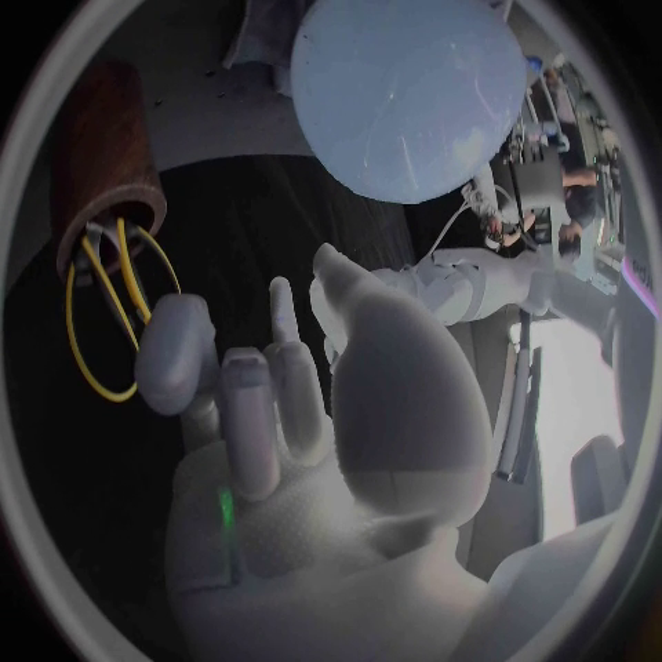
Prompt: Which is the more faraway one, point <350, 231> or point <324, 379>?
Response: point <350, 231>

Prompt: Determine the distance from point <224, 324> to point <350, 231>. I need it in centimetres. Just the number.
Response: 88.7

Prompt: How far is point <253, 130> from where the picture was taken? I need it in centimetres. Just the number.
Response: 20.7

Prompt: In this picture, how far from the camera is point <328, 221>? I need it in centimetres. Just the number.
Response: 92.8

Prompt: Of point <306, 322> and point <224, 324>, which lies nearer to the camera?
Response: point <224, 324>

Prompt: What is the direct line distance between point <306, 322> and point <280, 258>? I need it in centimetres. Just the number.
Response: 24.0

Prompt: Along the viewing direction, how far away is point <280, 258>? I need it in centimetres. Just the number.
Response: 68.8

